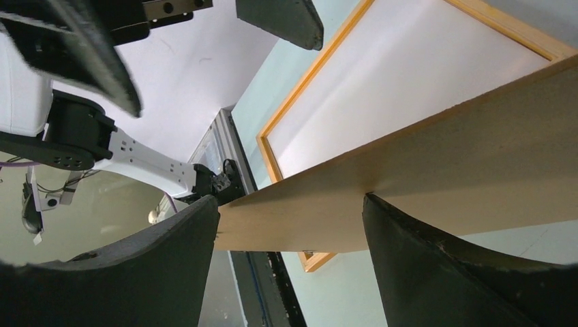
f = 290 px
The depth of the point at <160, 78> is 78 cm.
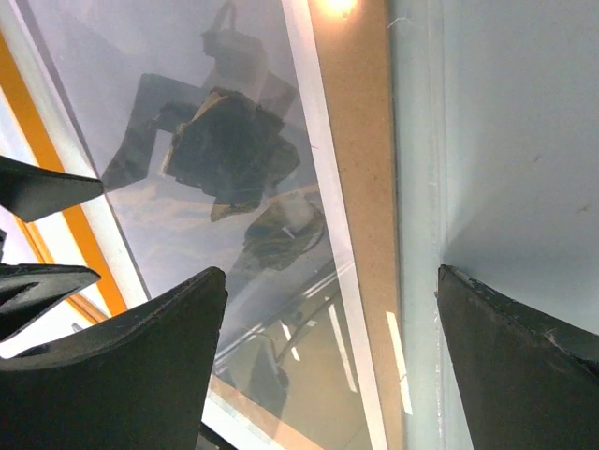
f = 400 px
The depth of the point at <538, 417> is 7 cm.
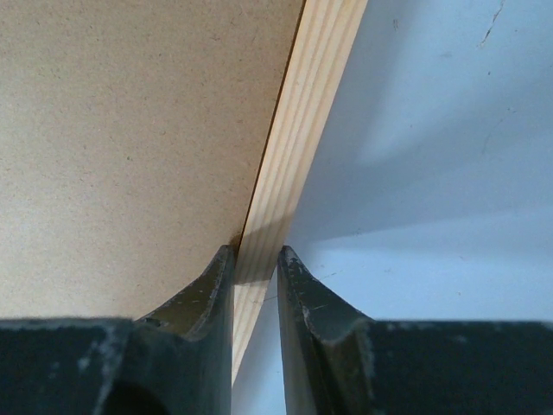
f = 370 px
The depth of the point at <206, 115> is 12 cm.
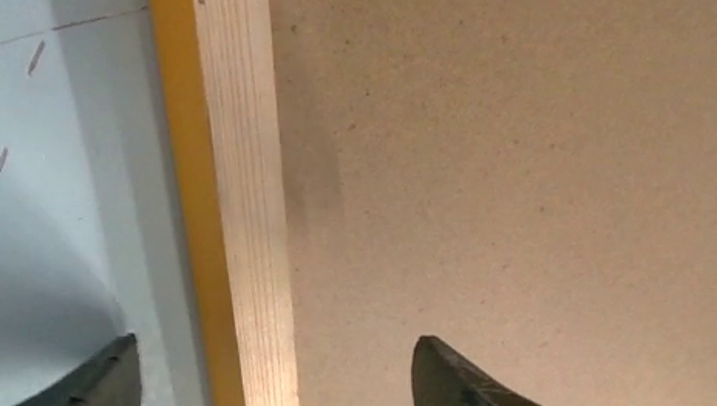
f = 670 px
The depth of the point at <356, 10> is 15 cm.
